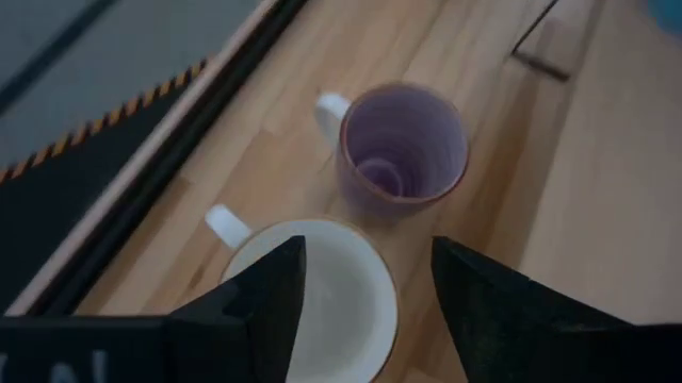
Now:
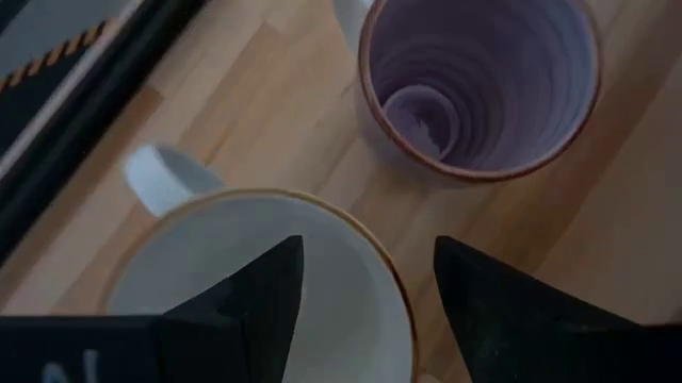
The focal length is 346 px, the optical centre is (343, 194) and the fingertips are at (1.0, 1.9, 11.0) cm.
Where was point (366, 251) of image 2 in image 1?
[363, 253]
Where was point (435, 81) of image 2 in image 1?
[383, 155]
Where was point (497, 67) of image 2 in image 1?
[417, 143]
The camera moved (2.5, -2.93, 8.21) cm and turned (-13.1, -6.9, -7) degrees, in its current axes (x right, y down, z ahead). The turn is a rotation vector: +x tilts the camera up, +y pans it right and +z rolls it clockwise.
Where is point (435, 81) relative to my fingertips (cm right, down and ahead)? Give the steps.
Match in image 1: (383, 155)
Lens distortion: small
With the camera's turn undone = (383, 155) rotated by (13.1, 6.9, 7) degrees = (439, 78)
Shift in x = 439 − 435 = 4 px, too small to triangulate
Depth ≈ 20.0 cm
Right of the camera = (x − centre x) × depth ÷ focal length = (435 − 343) × 20.0 ÷ 346 = 5.3 cm
Down from the camera = (y − centre y) × depth ÷ focal length = (81 − 194) × 20.0 ÷ 346 = -6.5 cm
Offset = (right, down, depth) − fingertips = (5.3, -6.5, 20.0) − (1.0, 1.9, 11.0) = (4.3, -8.4, 9.0) cm
If I closed now, would that point be between the fingertips? no
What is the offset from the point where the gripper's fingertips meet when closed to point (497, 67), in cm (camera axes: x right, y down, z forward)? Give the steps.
Match in image 1: (417, 143)
Lens distortion: small
With the camera's turn undone = (417, 143) rotated by (13.1, 6.9, 7) degrees = (480, 68)
Shift in x = 480 − 497 = -17 px
Pixels from centre = 480 − 343 = 137 px
Depth = (focal length × move right − pixels from centre × move ahead) ÷ shift = (346 × 2.5 − 137 × 8.21) ÷ (-17) = (865 − 1124.77) ÷ (-17) = -259.77 ÷ (-17) = 15.3 cm
Right of the camera = (x − centre x) × depth ÷ focal length = (497 − 343) × 15.3 ÷ 346 = 6.8 cm
Down from the camera = (y − centre y) × depth ÷ focal length = (67 − 194) × 15.3 ÷ 346 = -5.6 cm
Offset = (right, down, depth) − fingertips = (6.8, -5.6, 15.3) − (1.0, 1.9, 11.0) = (5.8, -7.5, 4.3) cm
If I closed now, would that point be between the fingertips? no
